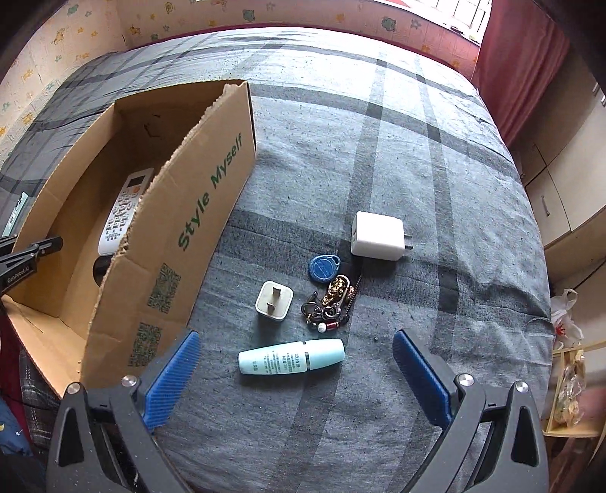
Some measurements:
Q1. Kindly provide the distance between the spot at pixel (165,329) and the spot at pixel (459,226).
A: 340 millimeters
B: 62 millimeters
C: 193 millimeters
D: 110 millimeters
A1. A: 340 millimeters

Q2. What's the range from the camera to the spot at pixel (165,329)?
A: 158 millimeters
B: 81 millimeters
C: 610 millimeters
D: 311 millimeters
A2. A: 158 millimeters

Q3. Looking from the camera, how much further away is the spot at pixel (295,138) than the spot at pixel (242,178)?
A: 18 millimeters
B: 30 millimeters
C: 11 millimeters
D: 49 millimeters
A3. D: 49 millimeters

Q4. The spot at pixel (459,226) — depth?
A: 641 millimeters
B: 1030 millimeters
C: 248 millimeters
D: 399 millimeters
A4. C: 248 millimeters

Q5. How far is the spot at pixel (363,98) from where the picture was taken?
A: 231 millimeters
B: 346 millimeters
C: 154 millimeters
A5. B: 346 millimeters

